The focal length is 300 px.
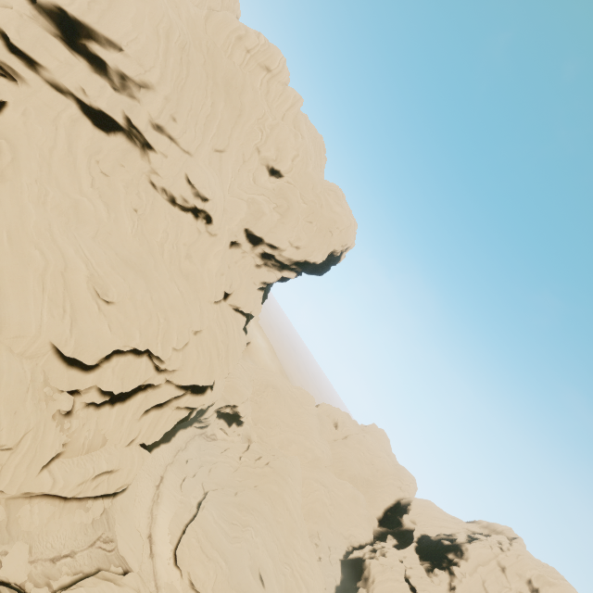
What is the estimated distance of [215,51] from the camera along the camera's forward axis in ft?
109

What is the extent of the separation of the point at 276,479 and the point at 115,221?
143ft

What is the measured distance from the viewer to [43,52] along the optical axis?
24359 mm

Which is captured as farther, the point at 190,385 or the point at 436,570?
the point at 436,570

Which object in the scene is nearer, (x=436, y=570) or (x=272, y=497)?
(x=272, y=497)

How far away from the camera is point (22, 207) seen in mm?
22922

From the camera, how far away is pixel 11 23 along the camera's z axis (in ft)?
76.7

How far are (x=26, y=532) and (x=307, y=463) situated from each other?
6408 cm

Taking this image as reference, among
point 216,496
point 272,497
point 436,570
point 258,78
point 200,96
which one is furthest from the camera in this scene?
point 436,570

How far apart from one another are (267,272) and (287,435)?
5639 centimetres

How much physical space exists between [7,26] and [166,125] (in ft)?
40.4

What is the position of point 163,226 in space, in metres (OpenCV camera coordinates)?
(-13.94, -7.34, 31.09)

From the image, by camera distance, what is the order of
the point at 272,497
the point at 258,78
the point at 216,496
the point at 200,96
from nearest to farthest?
the point at 200,96
the point at 258,78
the point at 216,496
the point at 272,497

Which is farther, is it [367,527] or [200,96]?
[367,527]

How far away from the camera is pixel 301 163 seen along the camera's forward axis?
40.3m

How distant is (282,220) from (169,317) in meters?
17.4

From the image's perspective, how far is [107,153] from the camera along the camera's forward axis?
2858cm

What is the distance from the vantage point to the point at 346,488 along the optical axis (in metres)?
75.8

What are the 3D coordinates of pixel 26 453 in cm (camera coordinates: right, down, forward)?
(-1937, 1126, 2127)

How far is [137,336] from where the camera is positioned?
2586 cm

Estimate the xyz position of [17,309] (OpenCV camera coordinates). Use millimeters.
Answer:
(-19403, 869, 20594)

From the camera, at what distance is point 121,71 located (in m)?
26.1

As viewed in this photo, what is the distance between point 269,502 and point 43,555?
28.3 metres
